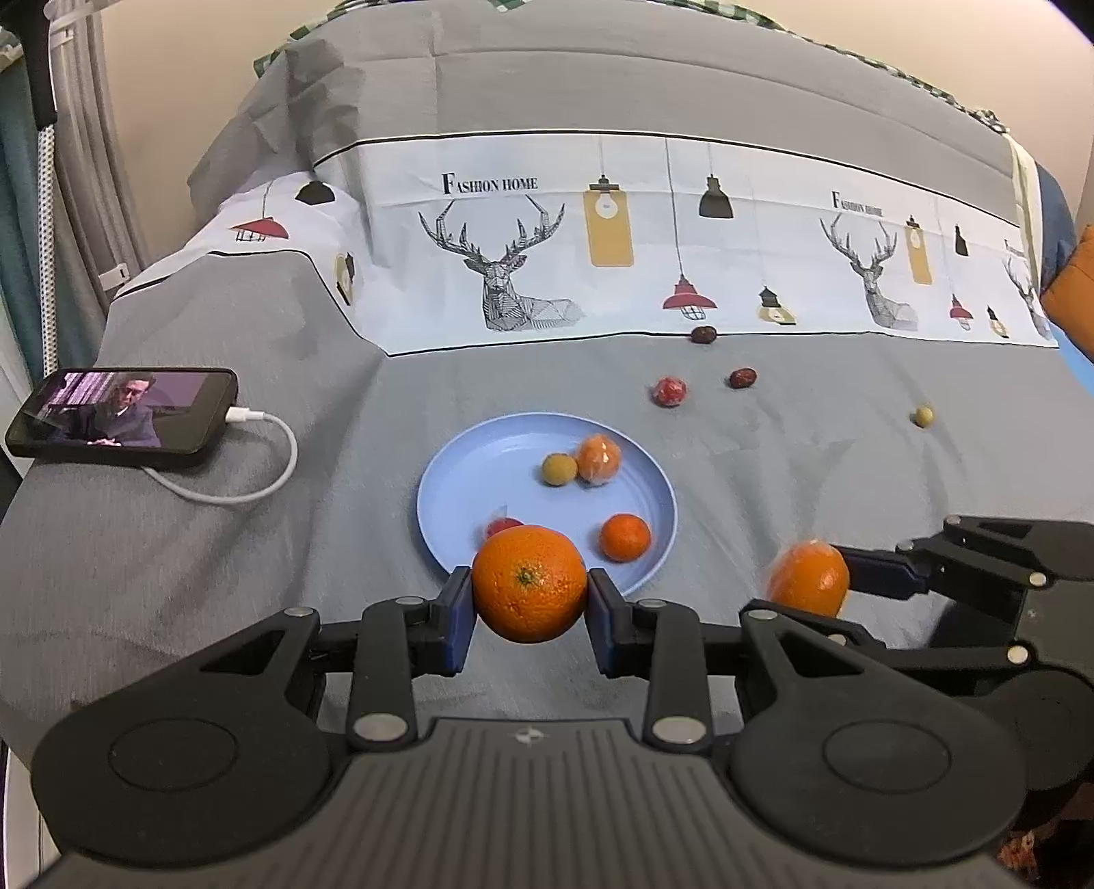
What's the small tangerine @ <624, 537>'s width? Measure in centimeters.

3.8 cm

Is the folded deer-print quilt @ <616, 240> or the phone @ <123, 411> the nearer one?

the phone

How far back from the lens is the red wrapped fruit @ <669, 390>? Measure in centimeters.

50.3 cm

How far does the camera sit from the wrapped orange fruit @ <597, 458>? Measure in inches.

16.1 in

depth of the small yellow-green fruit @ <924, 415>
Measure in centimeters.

49.1 cm

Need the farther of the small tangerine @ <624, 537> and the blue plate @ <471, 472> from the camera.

the blue plate

